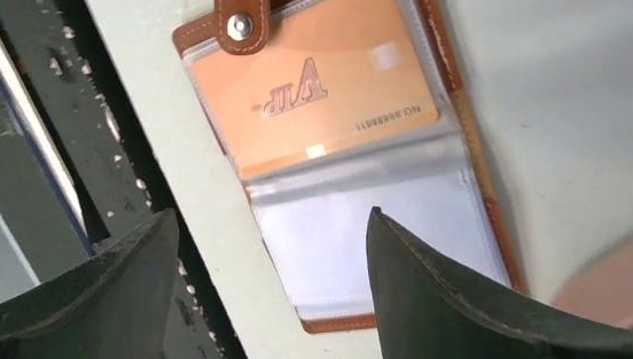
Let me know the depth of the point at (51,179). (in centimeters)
About 26.5 centimeters.

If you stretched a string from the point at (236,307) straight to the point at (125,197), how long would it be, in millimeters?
About 85 millimeters.

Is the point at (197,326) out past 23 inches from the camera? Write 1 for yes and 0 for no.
0

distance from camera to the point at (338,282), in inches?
About 8.8 inches.

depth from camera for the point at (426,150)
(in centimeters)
About 18.6 centimeters.

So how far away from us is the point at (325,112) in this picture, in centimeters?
About 18.9 centimeters.

